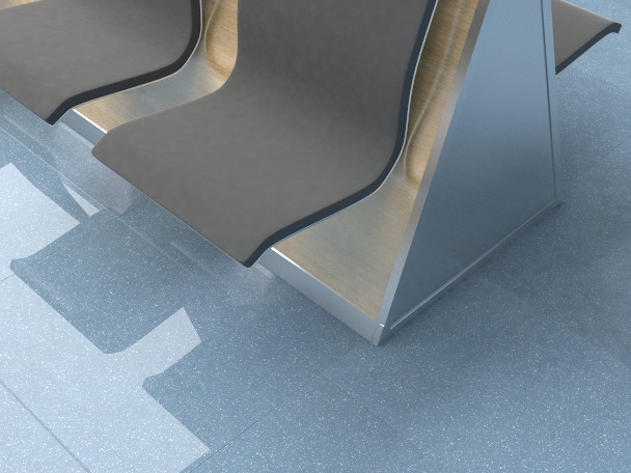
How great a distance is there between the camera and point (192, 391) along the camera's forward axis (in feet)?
6.42

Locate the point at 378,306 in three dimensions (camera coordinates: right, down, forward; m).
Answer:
(0.14, 0.15, 2.02)

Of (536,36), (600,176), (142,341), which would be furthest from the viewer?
(600,176)

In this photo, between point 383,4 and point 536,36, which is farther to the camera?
point 536,36

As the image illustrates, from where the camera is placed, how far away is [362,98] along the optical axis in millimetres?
1879

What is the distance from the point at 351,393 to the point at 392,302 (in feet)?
0.71

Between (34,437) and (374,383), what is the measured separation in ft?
2.29

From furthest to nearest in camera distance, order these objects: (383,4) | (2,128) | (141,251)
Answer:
(2,128)
(141,251)
(383,4)

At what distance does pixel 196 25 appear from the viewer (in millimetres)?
2222

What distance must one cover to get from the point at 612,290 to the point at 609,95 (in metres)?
0.88

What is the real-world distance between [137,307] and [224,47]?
2.12ft

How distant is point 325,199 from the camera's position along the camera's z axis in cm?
181

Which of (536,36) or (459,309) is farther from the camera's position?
(459,309)

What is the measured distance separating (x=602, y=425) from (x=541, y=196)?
0.66m

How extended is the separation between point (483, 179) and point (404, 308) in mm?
338

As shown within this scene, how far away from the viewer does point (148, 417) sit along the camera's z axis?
6.26 ft

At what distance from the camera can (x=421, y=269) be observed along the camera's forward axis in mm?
2032

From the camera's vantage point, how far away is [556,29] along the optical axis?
2.31m

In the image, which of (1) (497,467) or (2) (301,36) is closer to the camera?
(1) (497,467)

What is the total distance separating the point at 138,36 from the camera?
7.59 ft

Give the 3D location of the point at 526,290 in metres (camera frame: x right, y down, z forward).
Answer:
(0.50, 0.13, 2.17)

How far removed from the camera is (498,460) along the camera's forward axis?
71.2 inches

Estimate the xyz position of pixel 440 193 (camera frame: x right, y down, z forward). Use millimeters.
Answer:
(263, -91, 1926)
